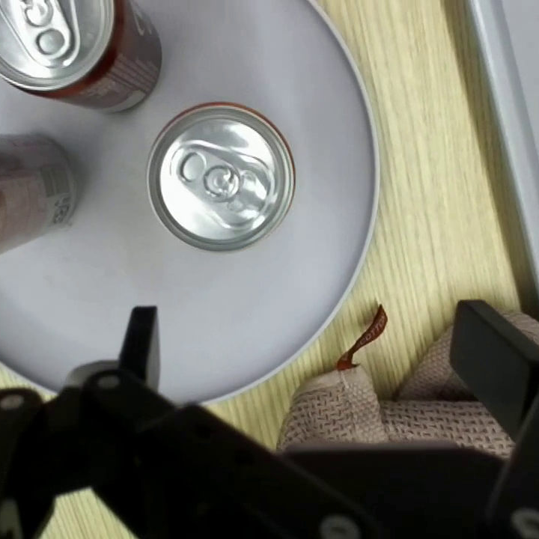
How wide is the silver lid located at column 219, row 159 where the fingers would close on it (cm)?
5.4
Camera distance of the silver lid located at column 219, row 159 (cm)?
19.9
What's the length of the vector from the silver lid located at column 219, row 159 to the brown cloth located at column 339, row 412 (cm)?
17.8
